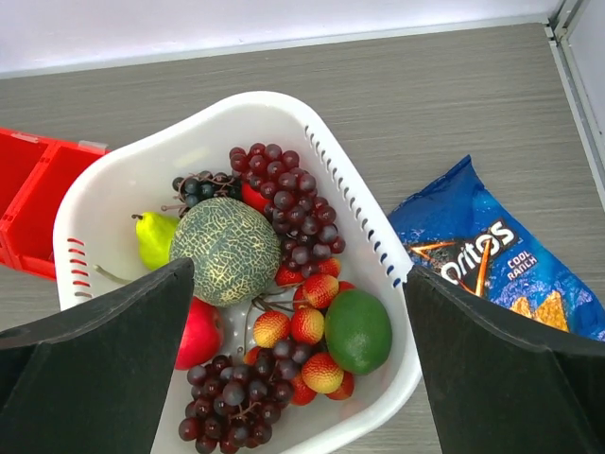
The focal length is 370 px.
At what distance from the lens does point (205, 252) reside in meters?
0.354

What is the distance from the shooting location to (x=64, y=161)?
510mm

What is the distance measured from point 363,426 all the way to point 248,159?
0.293m

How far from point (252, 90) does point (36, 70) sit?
1.465ft

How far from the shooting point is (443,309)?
109 mm

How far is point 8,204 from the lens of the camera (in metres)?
0.564

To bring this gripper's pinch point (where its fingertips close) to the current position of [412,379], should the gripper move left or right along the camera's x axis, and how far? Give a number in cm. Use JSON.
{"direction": "right", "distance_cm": 8.1}

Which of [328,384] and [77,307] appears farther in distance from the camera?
[328,384]

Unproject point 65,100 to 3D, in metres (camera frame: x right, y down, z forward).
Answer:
(-0.422, -0.223, 0.649)

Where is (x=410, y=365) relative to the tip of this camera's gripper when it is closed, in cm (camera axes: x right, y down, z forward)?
(8.1, 8.4, 12.0)

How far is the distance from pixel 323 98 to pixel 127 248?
0.351m

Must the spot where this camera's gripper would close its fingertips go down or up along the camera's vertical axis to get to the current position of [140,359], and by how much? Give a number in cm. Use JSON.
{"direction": "down", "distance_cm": 2.0}

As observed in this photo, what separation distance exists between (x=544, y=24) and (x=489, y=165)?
281 mm

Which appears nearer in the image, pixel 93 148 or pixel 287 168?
pixel 287 168

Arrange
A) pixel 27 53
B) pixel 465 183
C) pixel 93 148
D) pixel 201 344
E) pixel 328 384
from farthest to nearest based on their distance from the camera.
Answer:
pixel 27 53 → pixel 93 148 → pixel 465 183 → pixel 201 344 → pixel 328 384

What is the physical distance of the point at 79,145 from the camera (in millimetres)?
493

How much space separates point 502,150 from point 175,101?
0.503 meters

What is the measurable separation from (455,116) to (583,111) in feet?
0.553

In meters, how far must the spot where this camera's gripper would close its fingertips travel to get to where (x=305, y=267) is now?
0.253

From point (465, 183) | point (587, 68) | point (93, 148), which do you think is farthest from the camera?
point (587, 68)

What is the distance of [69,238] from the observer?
35.6 cm

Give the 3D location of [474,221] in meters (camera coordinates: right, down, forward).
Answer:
(0.197, -0.006, 0.426)

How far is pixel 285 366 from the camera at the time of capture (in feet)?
1.156

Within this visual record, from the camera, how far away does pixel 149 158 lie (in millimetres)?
408

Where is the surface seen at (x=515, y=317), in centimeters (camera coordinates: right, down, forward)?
(5.3, 2.3, 9.1)

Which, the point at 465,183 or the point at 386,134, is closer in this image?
the point at 465,183

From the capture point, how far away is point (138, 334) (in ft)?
0.334
